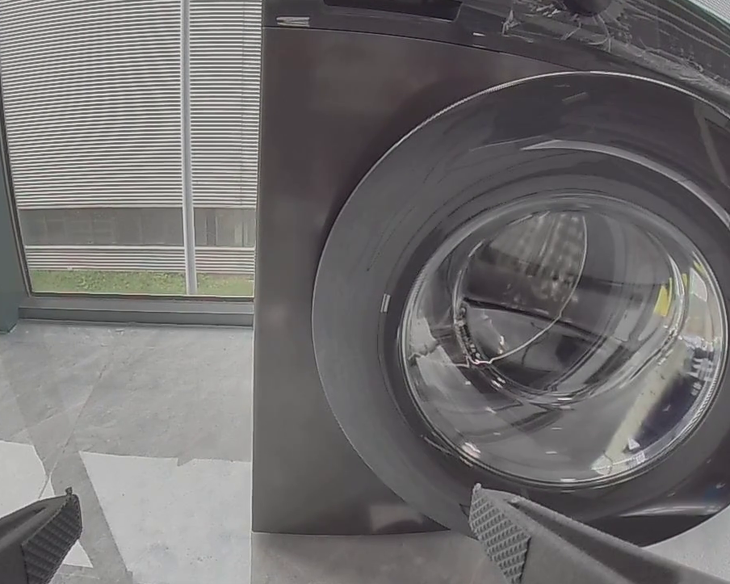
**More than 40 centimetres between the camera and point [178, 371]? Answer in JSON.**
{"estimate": true}

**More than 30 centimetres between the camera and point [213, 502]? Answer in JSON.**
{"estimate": true}

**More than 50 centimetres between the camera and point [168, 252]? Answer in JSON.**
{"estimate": true}

